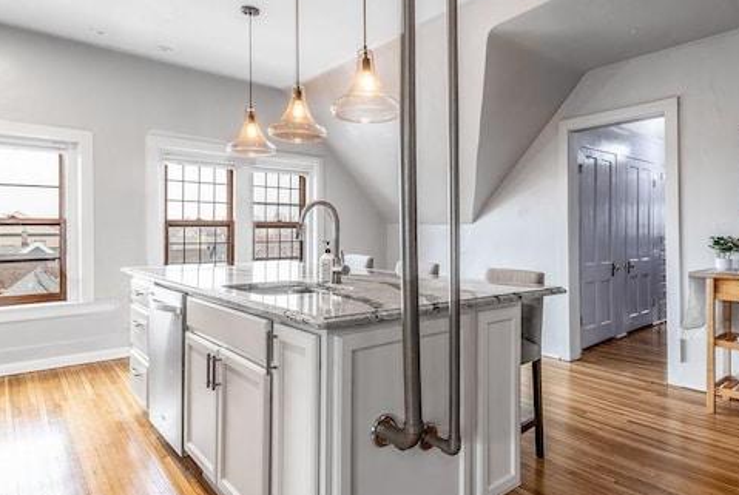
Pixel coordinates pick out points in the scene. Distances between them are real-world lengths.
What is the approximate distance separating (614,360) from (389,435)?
3322 mm

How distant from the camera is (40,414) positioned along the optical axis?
3.21 m

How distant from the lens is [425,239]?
554 centimetres

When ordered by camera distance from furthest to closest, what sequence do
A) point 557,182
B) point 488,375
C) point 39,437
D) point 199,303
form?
point 557,182 > point 39,437 > point 199,303 > point 488,375

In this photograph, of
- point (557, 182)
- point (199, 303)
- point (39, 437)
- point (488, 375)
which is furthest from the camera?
point (557, 182)

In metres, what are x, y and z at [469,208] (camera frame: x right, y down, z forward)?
(1.01, -0.39, 4.62)

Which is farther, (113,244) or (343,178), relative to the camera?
(343,178)

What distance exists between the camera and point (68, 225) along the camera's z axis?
14.5 feet

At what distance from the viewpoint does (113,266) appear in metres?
4.52

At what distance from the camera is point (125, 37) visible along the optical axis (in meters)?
4.12

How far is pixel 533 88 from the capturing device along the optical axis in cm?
368

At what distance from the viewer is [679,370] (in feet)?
10.8

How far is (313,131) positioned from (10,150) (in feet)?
9.72

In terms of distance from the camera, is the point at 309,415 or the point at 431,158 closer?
the point at 309,415

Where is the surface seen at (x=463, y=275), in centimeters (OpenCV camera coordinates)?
(98, 28, 481)

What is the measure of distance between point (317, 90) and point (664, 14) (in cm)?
333

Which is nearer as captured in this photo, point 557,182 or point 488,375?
point 488,375

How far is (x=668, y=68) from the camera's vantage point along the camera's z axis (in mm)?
3285

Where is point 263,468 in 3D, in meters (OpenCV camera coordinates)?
(-0.35, 0.74, 1.66)

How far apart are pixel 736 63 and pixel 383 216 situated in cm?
415

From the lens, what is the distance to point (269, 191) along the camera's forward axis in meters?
5.66

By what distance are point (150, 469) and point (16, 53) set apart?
11.7 ft

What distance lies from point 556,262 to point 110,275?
13.1ft
